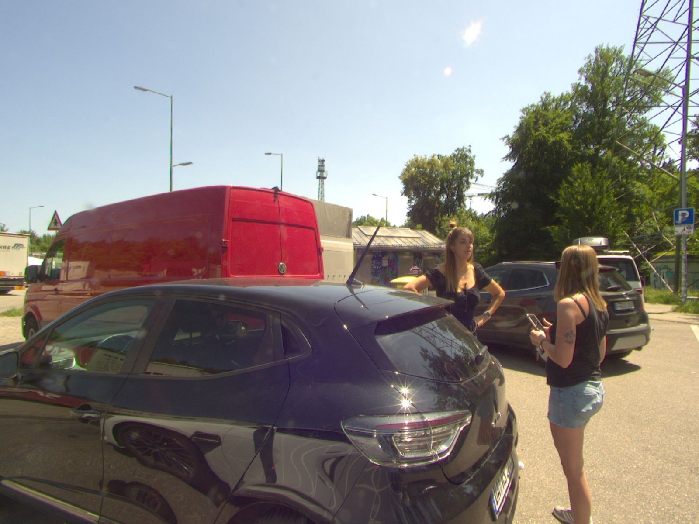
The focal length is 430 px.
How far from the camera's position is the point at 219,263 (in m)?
4.91

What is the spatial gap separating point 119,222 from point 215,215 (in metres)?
2.27

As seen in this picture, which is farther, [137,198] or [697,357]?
[697,357]

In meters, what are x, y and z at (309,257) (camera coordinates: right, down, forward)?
(-0.57, -0.06, 6.01)

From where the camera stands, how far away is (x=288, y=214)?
573cm

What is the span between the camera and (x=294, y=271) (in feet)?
18.8

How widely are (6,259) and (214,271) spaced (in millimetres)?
31434

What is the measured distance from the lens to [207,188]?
519 centimetres

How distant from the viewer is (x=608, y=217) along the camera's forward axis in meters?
30.4

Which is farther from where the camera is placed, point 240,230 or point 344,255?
point 344,255

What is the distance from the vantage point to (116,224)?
6.41 meters

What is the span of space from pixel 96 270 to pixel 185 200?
2352 mm

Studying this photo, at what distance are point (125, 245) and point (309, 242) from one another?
2663 millimetres

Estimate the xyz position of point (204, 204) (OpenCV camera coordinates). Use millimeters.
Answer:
(-1747, -670, 5193)

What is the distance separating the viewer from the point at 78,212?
743 cm

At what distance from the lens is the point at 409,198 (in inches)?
2700

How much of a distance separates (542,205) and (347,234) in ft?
155

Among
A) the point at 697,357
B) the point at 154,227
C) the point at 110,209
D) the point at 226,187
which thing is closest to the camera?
the point at 226,187

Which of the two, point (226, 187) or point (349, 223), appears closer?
point (226, 187)

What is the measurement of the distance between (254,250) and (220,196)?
720 mm

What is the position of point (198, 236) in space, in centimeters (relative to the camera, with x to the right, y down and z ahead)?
(-181, -30, 518)

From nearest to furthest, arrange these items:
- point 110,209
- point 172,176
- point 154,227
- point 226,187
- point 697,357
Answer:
1. point 226,187
2. point 154,227
3. point 110,209
4. point 697,357
5. point 172,176

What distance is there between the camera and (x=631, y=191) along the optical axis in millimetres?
42526
